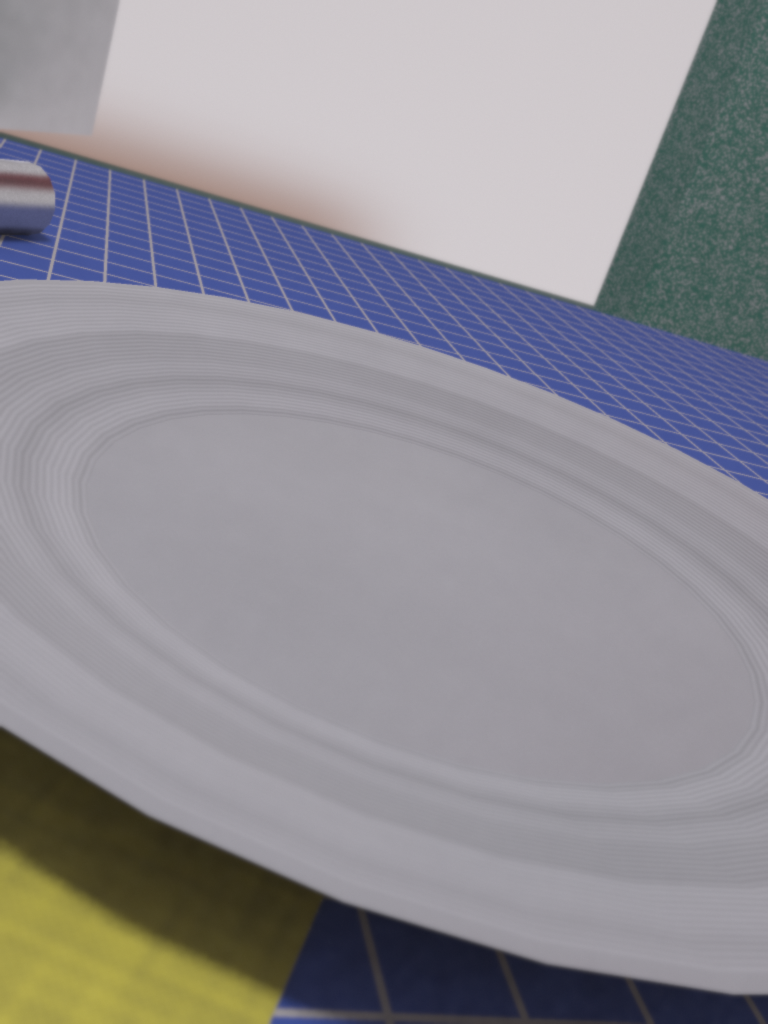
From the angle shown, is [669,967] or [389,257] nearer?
[669,967]

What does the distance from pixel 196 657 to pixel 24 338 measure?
12.2cm

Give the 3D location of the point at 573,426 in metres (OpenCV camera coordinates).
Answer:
(0.061, -0.028, 0.345)

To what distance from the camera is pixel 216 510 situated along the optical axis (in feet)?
0.759

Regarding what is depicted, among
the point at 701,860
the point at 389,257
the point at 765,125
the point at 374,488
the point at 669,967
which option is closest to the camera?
the point at 669,967

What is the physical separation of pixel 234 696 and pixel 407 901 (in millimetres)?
55

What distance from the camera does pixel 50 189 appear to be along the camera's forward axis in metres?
0.399

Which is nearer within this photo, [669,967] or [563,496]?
[669,967]

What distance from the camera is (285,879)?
0.144m

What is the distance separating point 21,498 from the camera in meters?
0.199

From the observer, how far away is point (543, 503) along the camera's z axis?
12.00 inches

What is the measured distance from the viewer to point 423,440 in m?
0.319

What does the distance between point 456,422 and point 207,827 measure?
226 mm

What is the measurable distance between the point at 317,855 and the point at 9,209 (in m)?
0.325

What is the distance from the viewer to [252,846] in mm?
118

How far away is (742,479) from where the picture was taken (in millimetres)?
422

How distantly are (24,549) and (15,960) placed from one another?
7.7 cm

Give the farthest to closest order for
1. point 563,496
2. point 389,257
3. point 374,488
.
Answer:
point 389,257 → point 563,496 → point 374,488

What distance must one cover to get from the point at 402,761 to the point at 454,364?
8.36 inches

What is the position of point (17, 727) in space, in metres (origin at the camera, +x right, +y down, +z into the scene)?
(-0.042, 0.025, 0.124)

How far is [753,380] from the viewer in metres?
0.653

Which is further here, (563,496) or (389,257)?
(389,257)

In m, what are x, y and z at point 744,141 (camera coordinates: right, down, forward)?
(0.604, -0.620, 1.788)
